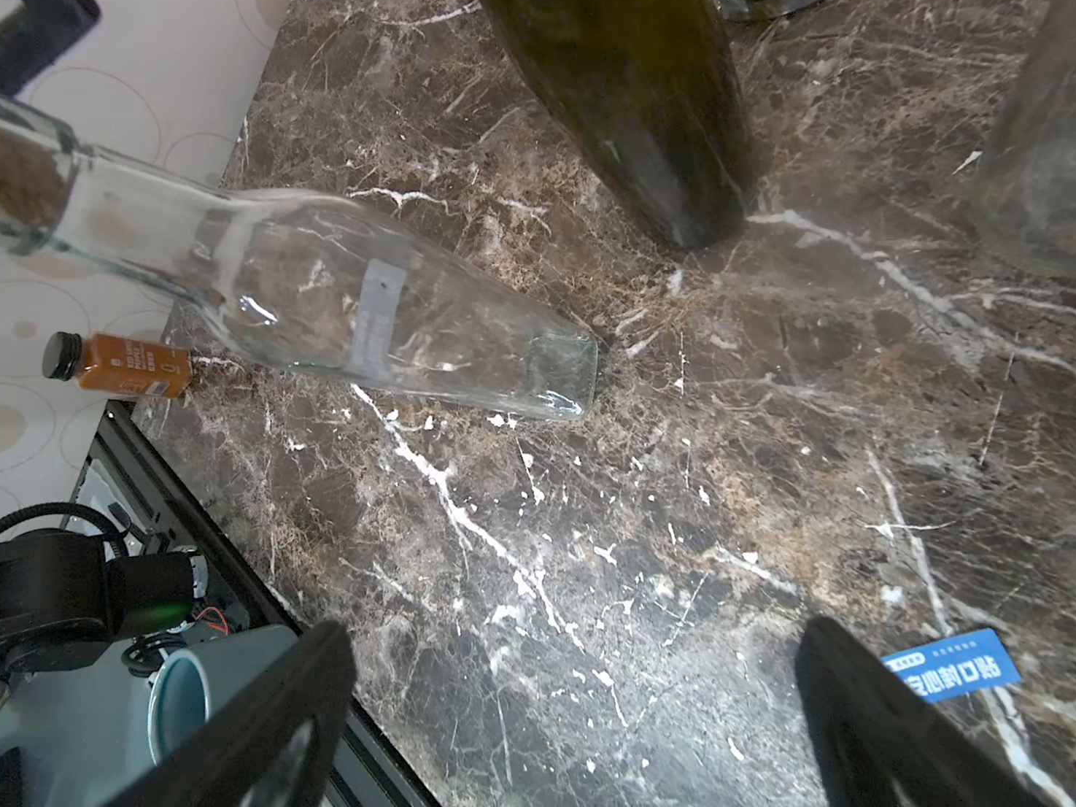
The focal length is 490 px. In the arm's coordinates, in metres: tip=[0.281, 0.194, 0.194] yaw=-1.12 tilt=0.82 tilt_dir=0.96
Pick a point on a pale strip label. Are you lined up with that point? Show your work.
Pale strip label: at (372, 317)
Going straight down, the gripper lands at: (740, 548)
Gap right in the picture: about -0.086 m
Gap up in the picture: about 0.079 m
Picture right, in the arm's axes = (cos(yaw), sin(yaw)) = (cos(-1.12), sin(-1.12)) = (0.436, -0.900)
Picture up, in the arm's axes = (-sin(yaw), cos(yaw)) = (0.900, 0.436)
Move = gap right * picture right + gap up * picture up = -0.086 * (0.436, -0.900) + 0.079 * (0.900, 0.436) = (0.034, 0.112) m
Goal = tip + move = (0.281, 0.194) + (0.034, 0.112) = (0.315, 0.306) m
Distance to move = sqrt(0.034^2 + 0.112^2) = 0.117 m
Lined up (within 0.02 m)? 0.117 >= 0.02, so no
